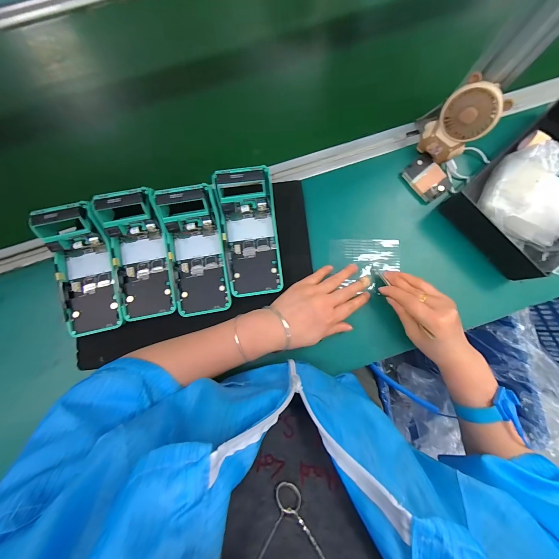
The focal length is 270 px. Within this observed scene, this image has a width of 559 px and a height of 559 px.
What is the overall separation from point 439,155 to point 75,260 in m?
0.569

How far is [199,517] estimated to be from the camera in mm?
153

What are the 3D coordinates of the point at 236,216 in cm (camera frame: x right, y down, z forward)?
(-6.6, -9.5, 40.7)

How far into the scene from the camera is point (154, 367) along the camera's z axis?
1.001 ft

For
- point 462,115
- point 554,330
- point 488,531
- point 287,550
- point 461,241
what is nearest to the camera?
point 287,550

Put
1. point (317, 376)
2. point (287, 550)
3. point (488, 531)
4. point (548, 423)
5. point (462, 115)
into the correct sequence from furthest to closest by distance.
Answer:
point (548, 423) > point (462, 115) > point (317, 376) > point (488, 531) > point (287, 550)

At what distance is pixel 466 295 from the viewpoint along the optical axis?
0.445 meters

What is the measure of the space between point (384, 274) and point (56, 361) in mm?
726

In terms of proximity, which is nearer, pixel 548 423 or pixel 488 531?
pixel 488 531

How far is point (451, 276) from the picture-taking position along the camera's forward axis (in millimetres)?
444

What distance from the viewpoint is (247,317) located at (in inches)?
13.53

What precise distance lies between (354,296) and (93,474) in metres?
0.327

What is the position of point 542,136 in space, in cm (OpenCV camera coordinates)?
(38.6, -21.1, 39.6)

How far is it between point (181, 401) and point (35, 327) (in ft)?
1.513

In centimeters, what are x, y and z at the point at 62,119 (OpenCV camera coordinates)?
(-63.8, -47.0, 79.5)

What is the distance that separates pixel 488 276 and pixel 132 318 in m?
0.540

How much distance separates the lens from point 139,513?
14.9cm

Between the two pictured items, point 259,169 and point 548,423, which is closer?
point 259,169

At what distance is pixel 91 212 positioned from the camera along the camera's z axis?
1.165 feet

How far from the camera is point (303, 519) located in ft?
0.610

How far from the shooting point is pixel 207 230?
409mm

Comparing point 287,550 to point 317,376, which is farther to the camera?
point 317,376

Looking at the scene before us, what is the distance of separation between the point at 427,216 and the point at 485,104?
0.153m
